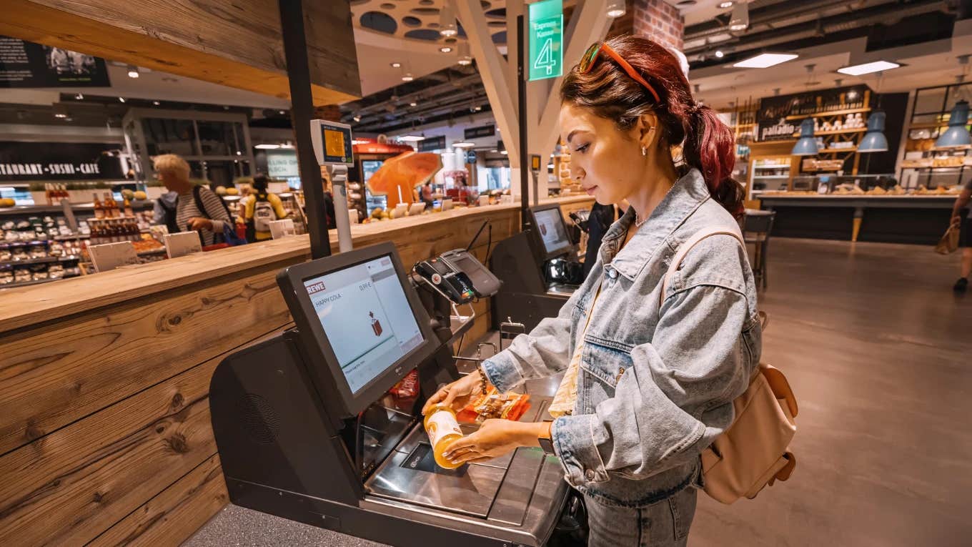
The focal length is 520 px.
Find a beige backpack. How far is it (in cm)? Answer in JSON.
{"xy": [750, 422], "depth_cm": 85.4}
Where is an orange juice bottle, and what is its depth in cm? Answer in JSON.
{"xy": [442, 432], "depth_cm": 89.1}
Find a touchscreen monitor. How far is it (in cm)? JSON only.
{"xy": [356, 324], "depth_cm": 94.6}
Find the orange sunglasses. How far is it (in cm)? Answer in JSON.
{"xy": [618, 59], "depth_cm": 79.3}
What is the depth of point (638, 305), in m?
0.778
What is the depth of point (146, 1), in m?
0.913
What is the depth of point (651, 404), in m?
0.696
